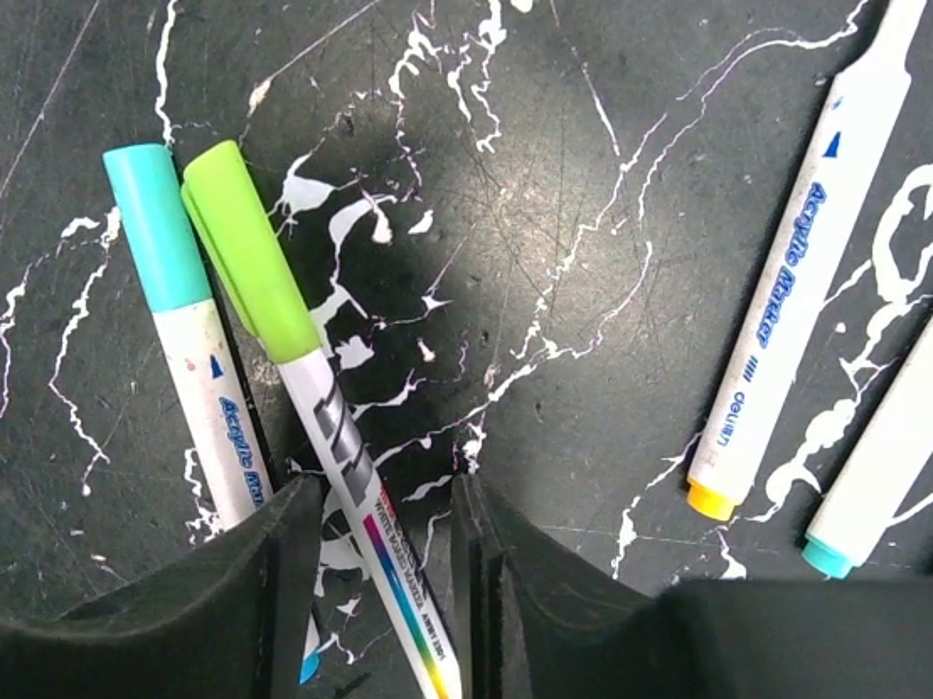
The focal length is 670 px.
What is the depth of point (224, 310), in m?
0.138
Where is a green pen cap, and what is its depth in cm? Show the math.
Position in the image: (221, 197)
Opposite edges: (202, 154), (290, 360)
Size in pixels = √((290 - 202)² + (360 - 154)²) = 224 px
Real size ≈ 4.1 cm
Depth = focal length × real size / size in pixels = 670 × 4.1 / 224 = 12.3 cm
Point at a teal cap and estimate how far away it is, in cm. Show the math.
Position in the image: (142, 176)
Opposite edges: (133, 145), (182, 306)
Size in pixels = √((182 - 133)² + (306 - 145)²) = 168 px
Real size ≈ 3.0 cm
Depth = focal length × real size / size in pixels = 670 × 3.0 / 168 = 12.0 cm
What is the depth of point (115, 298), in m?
0.137
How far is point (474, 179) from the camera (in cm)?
13.2
